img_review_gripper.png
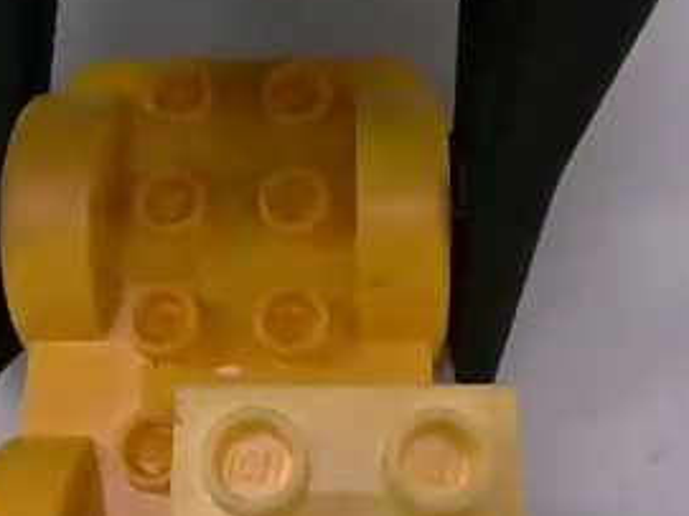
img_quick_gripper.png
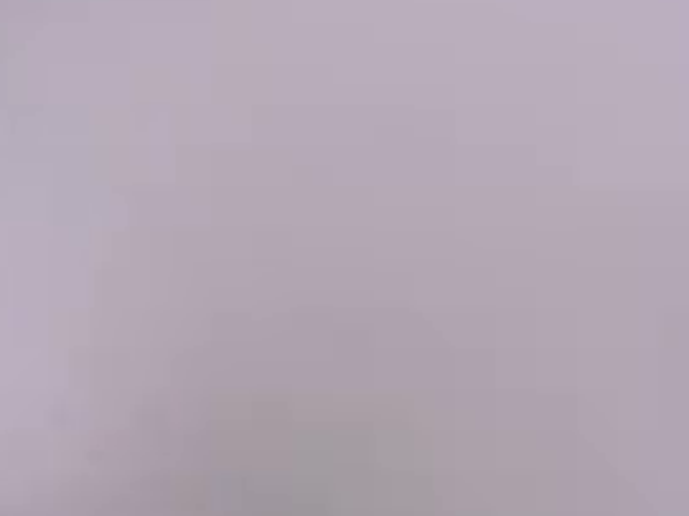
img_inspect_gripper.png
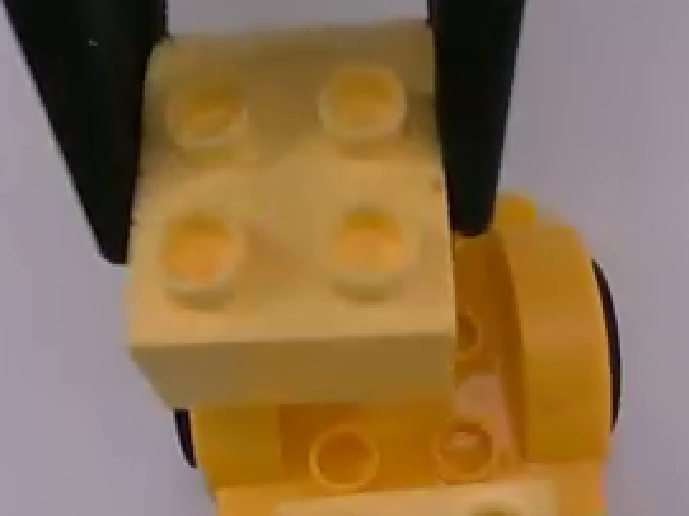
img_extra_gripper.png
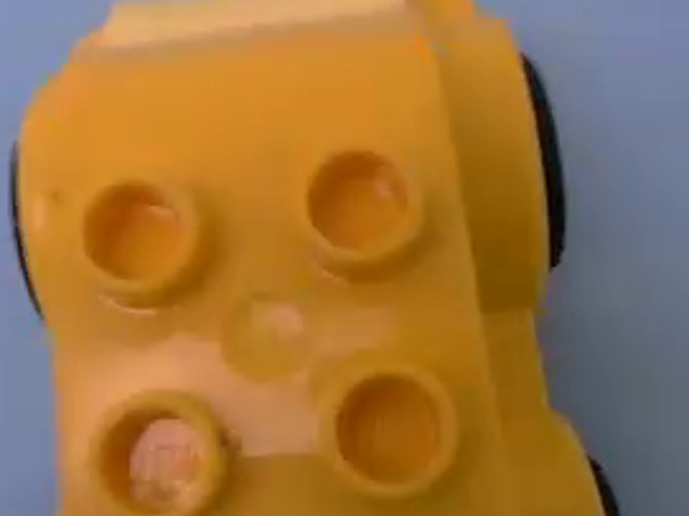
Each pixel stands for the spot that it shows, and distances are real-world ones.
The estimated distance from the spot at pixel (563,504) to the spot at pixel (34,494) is 3.0in.
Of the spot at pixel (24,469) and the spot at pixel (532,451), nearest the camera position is the spot at pixel (532,451).
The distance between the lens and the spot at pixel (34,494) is 5.2in.
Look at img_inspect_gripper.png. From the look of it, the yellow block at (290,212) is 3.9in from the camera.
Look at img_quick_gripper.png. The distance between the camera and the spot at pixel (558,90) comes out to 12.0in.
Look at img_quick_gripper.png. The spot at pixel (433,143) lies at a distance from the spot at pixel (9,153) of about 4.8in.
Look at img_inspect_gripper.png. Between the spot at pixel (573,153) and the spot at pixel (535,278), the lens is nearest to the spot at pixel (535,278).
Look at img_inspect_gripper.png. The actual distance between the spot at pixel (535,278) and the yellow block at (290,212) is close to 1.6in.
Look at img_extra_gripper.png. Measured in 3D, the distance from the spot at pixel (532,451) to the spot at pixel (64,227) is 1.7in.
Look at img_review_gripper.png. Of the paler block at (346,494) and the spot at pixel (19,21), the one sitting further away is the spot at pixel (19,21).
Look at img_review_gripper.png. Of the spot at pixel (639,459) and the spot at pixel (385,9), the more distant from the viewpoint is the spot at pixel (385,9).
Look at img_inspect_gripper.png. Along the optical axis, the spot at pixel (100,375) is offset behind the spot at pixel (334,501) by 2.2in.
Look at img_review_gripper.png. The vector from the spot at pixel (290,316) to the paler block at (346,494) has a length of 1.5in.
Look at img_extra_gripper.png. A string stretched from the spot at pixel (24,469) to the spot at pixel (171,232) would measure 2.6in.
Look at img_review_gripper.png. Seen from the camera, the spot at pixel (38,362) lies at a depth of 4.9in.
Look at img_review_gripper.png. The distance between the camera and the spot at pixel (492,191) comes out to 4.5in.
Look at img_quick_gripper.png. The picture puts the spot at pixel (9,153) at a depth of 11.0in.
